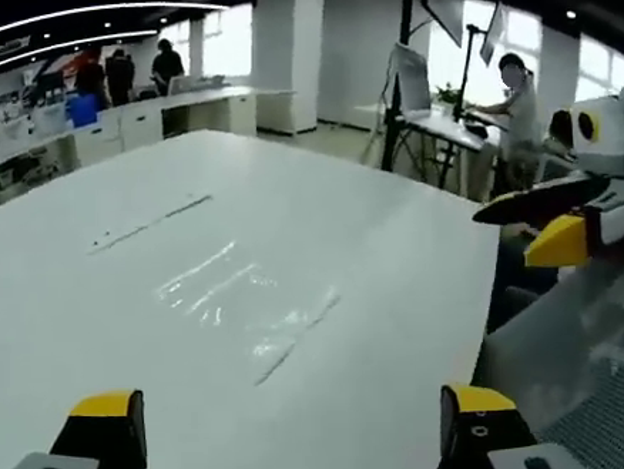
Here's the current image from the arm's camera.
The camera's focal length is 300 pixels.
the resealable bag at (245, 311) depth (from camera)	36 cm
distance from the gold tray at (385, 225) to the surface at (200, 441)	no gold tray in view
